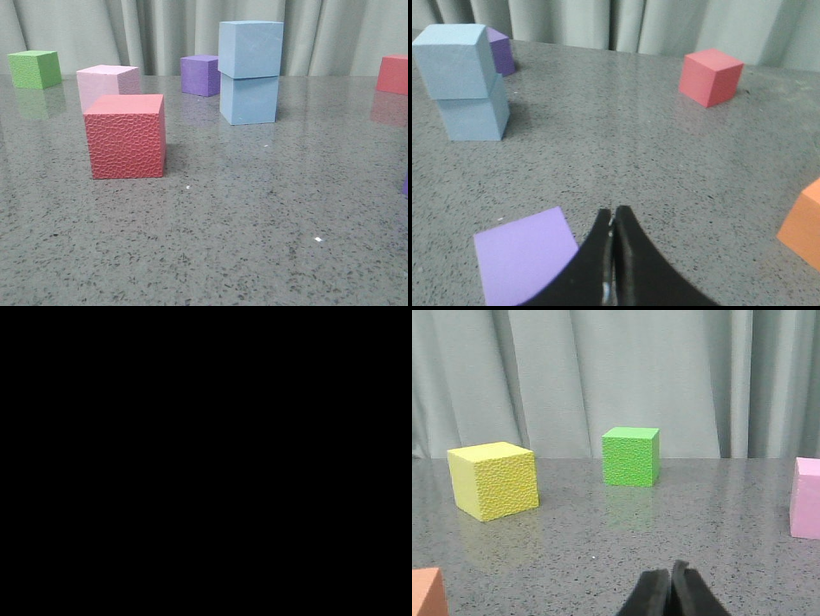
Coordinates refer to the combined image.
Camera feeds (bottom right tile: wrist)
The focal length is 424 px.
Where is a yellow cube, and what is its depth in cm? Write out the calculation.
Location: (492, 480)
Opposite edges: (452, 488), (536, 474)
Span in the image = sqrt((536 - 452)^2 + (488 - 474)^2) = 85 px
True span: about 8.3 cm
Depth = focal length * true span / span in the image = 424 * 8.3 / 85 = 41.4 cm
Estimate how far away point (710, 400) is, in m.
0.627
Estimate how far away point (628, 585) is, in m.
0.304
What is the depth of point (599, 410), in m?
0.629
